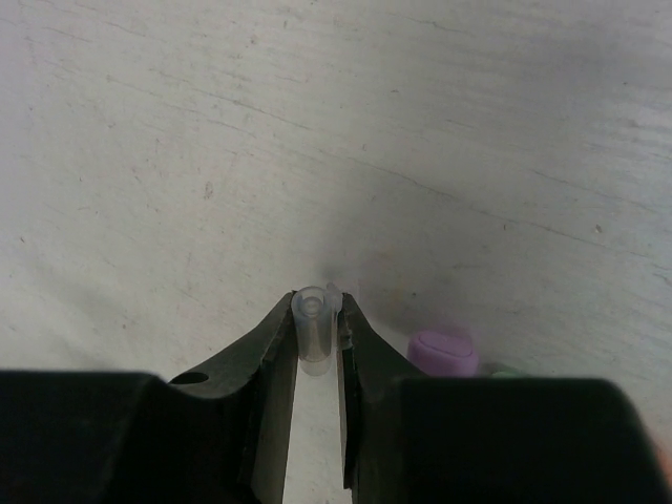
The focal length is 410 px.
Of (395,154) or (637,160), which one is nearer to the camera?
(637,160)

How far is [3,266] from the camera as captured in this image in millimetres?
286

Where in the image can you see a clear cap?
[312, 316]

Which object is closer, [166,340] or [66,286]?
[166,340]

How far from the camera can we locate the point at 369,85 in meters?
0.133

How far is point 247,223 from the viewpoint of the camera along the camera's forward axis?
0.575 feet

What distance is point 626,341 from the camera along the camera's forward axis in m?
0.125

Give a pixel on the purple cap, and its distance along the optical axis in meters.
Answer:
[441,352], 0.136 meters

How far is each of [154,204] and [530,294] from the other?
0.168 m

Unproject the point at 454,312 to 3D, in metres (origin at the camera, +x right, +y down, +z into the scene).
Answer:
(0.042, 0.019, 0.147)

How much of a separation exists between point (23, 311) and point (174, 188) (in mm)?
201

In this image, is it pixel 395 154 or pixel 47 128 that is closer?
pixel 395 154

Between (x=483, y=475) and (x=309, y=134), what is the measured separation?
135 mm

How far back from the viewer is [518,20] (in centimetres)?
11.0

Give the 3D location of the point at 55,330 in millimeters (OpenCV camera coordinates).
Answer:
(-197, 50, 284)

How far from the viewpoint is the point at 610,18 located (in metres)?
0.101

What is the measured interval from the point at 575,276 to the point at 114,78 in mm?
200

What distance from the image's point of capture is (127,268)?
0.733 ft

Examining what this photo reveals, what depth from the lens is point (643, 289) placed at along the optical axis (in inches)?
4.64
